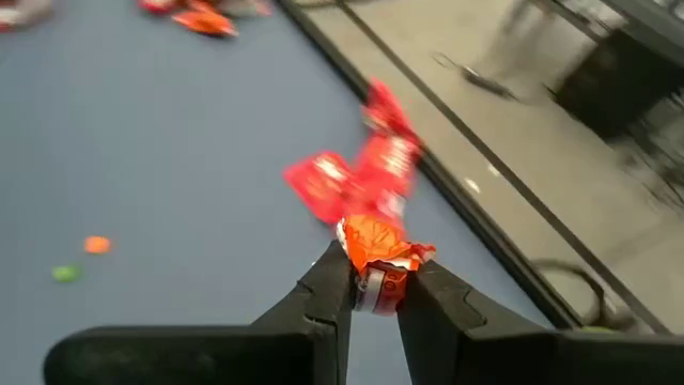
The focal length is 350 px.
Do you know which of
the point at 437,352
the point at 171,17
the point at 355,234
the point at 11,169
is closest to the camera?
the point at 437,352

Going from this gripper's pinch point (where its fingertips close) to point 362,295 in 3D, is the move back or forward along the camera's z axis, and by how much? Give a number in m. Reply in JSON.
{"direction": "back", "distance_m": 0.020}

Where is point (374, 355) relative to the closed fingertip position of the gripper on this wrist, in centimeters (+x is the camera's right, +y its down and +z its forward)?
(1.7, 12.8, 20.3)

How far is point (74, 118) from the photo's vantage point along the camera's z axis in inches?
14.78

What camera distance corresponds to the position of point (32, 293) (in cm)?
28.1

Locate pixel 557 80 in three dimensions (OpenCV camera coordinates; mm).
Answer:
(1388, -737, 2227)

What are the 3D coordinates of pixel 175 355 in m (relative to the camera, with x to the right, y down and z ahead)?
(-0.017, 0.016, 0.035)

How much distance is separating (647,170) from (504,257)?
2.206m

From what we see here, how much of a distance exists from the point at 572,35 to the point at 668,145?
1.120 meters

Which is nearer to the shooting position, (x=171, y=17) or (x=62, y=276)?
(x=62, y=276)

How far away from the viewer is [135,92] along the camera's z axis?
412mm

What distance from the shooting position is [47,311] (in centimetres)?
27.7

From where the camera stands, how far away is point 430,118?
1.780m

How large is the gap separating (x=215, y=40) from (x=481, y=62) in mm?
2078

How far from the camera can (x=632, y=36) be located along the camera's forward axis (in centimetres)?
171.8

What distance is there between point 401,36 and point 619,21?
1.139m

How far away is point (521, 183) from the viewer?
166.9 cm

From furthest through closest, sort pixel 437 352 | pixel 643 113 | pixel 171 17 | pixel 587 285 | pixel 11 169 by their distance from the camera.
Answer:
pixel 643 113, pixel 587 285, pixel 171 17, pixel 11 169, pixel 437 352

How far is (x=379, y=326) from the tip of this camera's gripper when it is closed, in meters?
0.243

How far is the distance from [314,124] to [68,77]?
0.962 feet

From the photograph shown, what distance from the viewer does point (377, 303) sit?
0.091 metres

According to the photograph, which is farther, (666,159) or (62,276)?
(666,159)

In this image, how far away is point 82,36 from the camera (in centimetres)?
44.0

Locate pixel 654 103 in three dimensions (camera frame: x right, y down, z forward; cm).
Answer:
(159.3, -46.6, 175.5)

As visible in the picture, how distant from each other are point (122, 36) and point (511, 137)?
1.829 meters

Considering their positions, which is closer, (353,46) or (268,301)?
(268,301)

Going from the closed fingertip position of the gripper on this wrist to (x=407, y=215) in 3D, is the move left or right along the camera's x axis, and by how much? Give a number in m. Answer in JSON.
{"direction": "right", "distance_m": 0.063}
